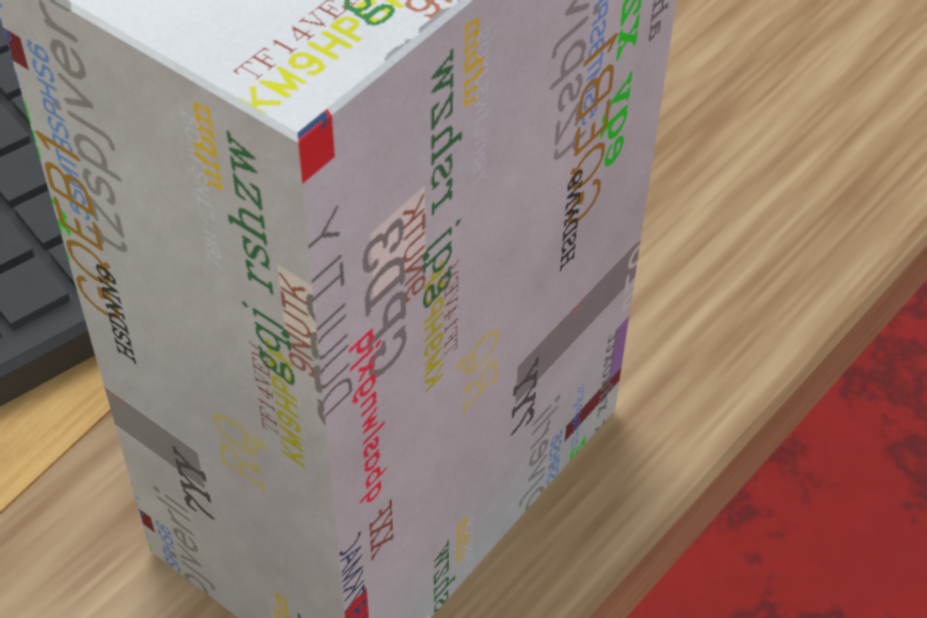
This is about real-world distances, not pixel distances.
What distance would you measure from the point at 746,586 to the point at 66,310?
858 millimetres

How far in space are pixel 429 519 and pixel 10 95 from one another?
0.198 metres

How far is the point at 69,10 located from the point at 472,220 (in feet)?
0.248

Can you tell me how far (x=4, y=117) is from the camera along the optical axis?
42.2 cm

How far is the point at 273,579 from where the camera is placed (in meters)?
0.313

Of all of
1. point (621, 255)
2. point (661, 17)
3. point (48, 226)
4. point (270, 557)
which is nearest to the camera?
point (661, 17)

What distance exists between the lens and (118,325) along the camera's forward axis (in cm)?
28.0

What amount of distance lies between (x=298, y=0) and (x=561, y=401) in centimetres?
14.8

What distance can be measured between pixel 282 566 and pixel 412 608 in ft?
0.127

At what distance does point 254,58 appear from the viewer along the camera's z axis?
0.210 m

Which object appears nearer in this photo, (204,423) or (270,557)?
(204,423)

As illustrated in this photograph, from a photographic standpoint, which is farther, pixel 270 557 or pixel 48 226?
pixel 48 226

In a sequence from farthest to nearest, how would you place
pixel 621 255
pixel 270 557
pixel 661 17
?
pixel 621 255 > pixel 270 557 > pixel 661 17

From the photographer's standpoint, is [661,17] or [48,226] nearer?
[661,17]

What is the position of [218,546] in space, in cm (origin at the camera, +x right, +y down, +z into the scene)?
(-5.2, 5.0, 32.1)

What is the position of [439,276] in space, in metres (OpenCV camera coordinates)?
(-0.004, -0.005, 0.258)

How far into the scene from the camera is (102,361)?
0.297m

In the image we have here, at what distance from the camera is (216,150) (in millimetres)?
216

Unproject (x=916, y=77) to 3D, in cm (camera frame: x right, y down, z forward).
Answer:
(13.8, -7.0, 46.4)

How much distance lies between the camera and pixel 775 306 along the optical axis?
405 millimetres

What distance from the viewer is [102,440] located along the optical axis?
375 mm

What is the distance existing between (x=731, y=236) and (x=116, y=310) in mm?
200

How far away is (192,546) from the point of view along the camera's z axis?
1.090 feet
